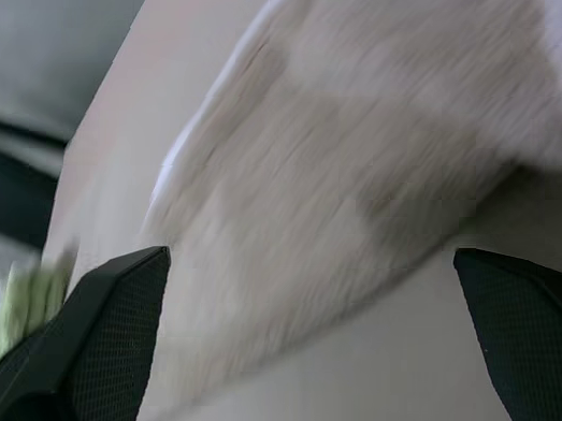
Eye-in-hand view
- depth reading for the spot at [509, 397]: 8.2 cm
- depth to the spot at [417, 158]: 10.2 cm
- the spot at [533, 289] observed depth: 7.3 cm
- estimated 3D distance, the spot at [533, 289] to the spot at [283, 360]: 8.9 cm
